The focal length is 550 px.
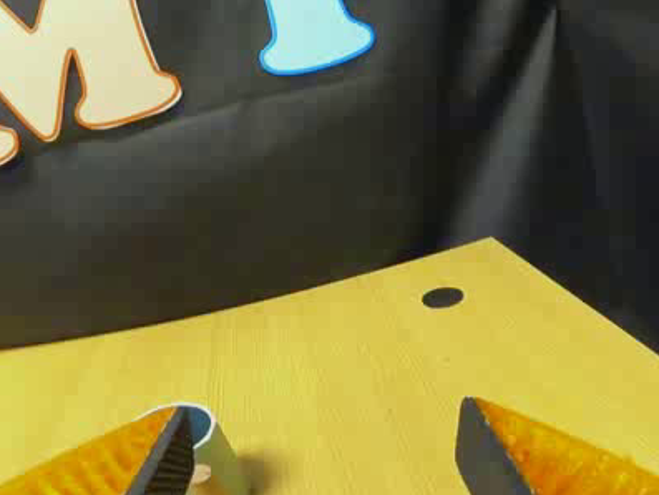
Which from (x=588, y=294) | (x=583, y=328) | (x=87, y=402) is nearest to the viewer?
(x=583, y=328)

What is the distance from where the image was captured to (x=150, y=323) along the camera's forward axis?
30.25 inches

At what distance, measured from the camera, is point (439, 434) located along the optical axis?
0.435 meters

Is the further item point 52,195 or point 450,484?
point 52,195

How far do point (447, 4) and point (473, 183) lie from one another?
0.314m

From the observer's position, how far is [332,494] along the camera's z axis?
0.394 meters

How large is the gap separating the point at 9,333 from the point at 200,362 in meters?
0.349

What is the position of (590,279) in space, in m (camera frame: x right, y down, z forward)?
(0.457, 0.076, 0.865)

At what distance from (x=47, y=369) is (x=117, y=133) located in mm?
396

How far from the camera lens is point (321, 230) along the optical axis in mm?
775

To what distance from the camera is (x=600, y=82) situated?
2.372 feet

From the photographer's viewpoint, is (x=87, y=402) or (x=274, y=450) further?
(x=87, y=402)

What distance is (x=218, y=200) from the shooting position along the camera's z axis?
728mm

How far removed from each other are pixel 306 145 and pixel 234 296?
271mm

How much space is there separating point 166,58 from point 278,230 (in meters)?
0.316

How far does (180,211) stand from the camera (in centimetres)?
72.0

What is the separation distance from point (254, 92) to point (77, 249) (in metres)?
0.359

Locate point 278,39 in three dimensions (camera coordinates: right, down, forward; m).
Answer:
(-0.071, -0.323, 0.684)

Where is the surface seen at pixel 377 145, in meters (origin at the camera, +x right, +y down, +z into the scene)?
(0.069, -0.164, 0.749)

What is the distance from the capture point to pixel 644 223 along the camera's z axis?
2.389 feet

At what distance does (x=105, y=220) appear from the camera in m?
0.700

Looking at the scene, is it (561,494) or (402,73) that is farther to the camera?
(402,73)

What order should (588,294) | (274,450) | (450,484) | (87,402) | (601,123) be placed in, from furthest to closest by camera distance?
1. (588,294)
2. (601,123)
3. (87,402)
4. (274,450)
5. (450,484)
